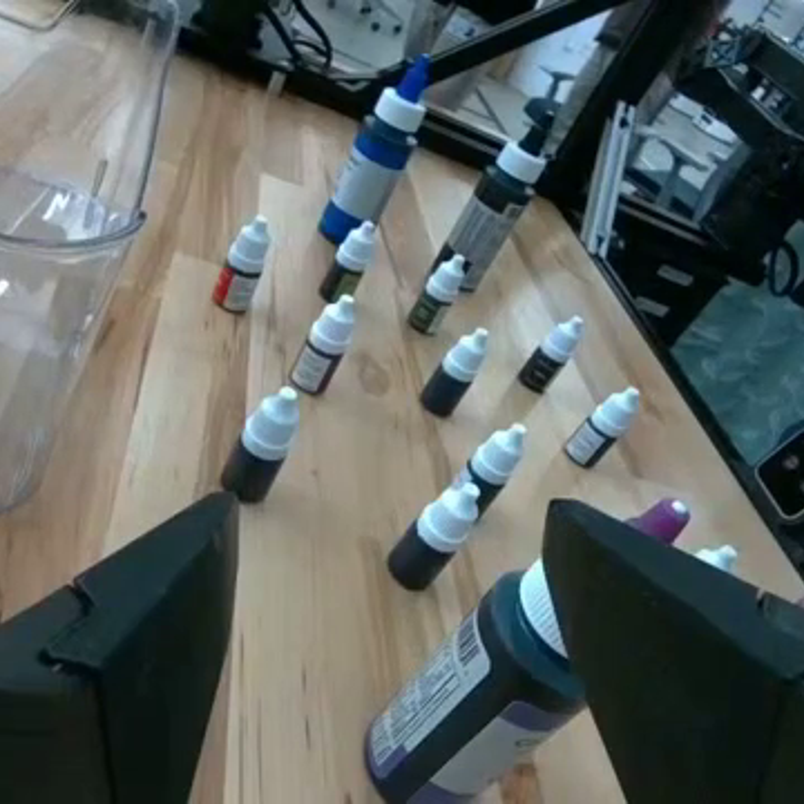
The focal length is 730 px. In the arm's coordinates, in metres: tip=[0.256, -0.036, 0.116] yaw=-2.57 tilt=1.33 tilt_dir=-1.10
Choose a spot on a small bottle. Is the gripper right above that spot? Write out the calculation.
Small bottle: pixel (436, 534)
Spot straight below the gripper: below the picture
Error right in the picture ≈ 0.060 m
Error up in the picture ≈ 0.105 m
Picture right, in the arm's axes = (cos(yaw), sin(yaw)) = (cos(-2.57), sin(-2.57)) = (-0.841, -0.541)
Picture up, in the arm's axes = (-sin(yaw), cos(yaw)) = (0.541, -0.841)
Move = error right * picture right + error up * picture up = 0.060 * (-0.841, -0.541) + 0.105 * (0.541, -0.841) = (0.006, -0.121) m
Target = tip + move = (0.256, -0.036) + (0.006, -0.121) = (0.262, -0.157) m
Length of the move = sqrt(0.006^2 + (-0.121)^2) = 0.121 m
Lined up (within 0.02 m)? 0.121 >= 0.02, so no
